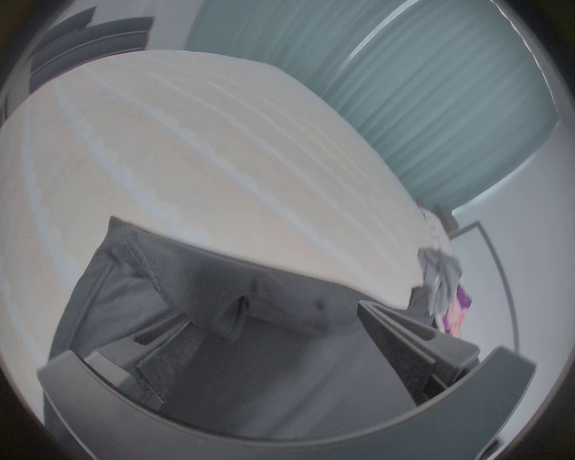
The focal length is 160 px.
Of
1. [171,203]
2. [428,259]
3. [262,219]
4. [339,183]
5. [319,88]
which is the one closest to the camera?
[171,203]

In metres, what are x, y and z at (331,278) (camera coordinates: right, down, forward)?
(0.047, 0.051, 0.154)

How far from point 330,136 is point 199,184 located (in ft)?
1.285

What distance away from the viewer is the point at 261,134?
0.199m

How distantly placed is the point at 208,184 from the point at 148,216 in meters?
0.055

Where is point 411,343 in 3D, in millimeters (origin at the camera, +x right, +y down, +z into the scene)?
(50, 46, 43)

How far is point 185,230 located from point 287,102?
42.4cm

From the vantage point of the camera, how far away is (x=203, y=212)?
110mm

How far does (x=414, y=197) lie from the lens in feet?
4.117

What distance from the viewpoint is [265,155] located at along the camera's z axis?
0.594ft

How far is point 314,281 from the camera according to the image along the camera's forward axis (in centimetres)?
13.9

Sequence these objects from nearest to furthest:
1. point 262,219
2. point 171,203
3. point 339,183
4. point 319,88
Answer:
point 171,203, point 262,219, point 339,183, point 319,88

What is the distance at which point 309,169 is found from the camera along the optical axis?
0.224 m

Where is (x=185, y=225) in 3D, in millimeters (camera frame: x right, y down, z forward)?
(-72, -3, 99)

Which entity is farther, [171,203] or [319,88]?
[319,88]

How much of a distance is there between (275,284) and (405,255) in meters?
0.375

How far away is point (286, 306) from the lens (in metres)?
0.107

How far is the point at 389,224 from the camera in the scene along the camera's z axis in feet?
1.102

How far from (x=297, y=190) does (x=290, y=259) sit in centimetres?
8.8

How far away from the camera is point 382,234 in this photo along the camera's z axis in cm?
28.1

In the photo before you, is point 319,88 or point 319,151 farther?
point 319,88

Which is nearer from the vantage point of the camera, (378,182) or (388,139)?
(378,182)

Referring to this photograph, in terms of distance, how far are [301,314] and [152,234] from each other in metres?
0.122
